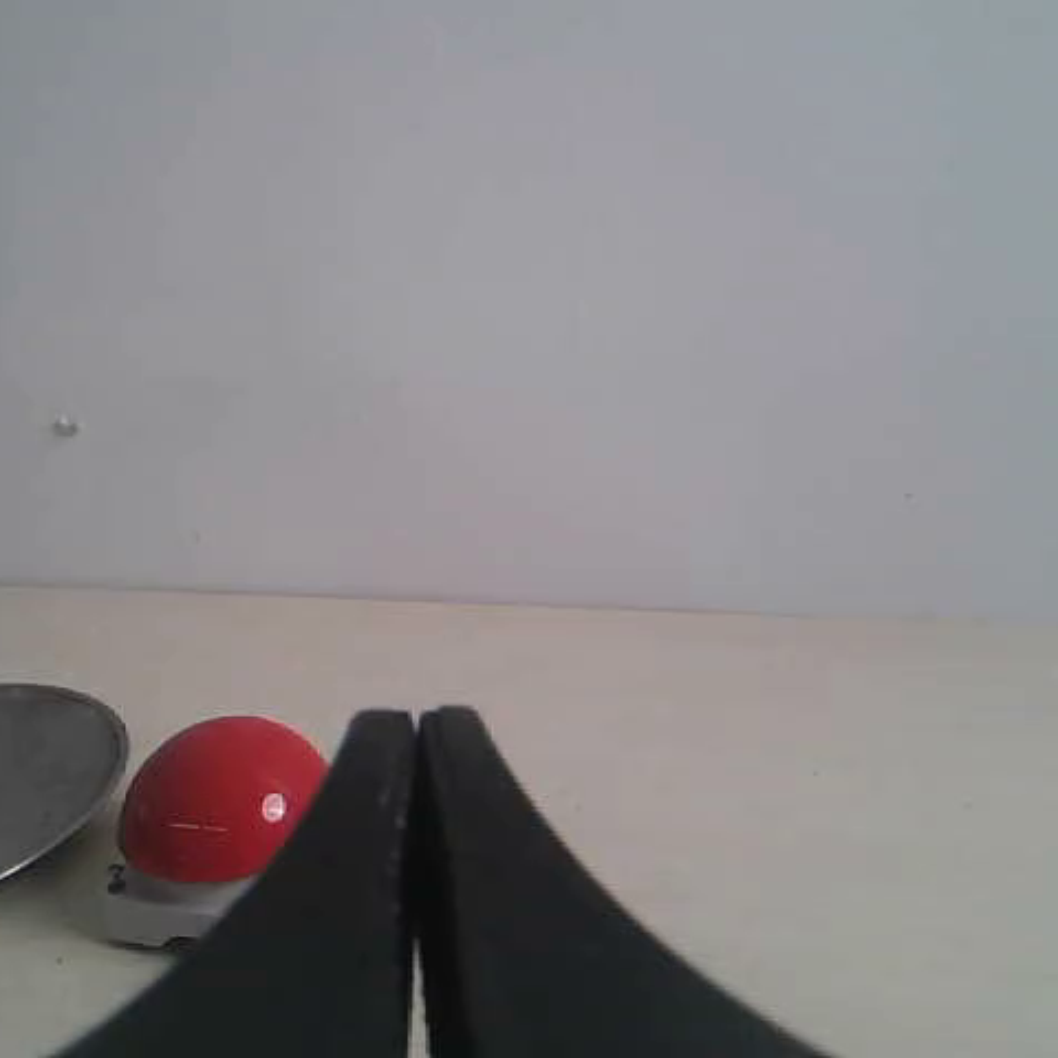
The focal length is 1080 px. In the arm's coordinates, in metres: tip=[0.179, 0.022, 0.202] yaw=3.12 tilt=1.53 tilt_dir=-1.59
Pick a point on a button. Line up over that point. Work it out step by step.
Button: at (221, 801)
Going straight down, the gripper lands: below the image
Gap right in the image: about -0.087 m
Gap up in the image: about 0.261 m
Image right, in the arm's axes = (cos(yaw), sin(yaw)) = (cos(3.12), sin(3.12)) = (-1.000, 0.022)
Image up, in the arm's axes = (-sin(yaw), cos(yaw)) = (-0.022, -1.000)
Move = gap right * image right + gap up * image up = -0.087 * (-1.000, 0.022) + 0.261 * (-0.022, -1.000) = (0.081, -0.263) m
Goal = tip + move = (0.179, 0.022) + (0.081, -0.263) = (0.260, -0.241) m
Distance to move = sqrt(0.081^2 + (-0.263)^2) = 0.275 m
Already lined up (within 0.02 m)? 0.275 >= 0.02, so no
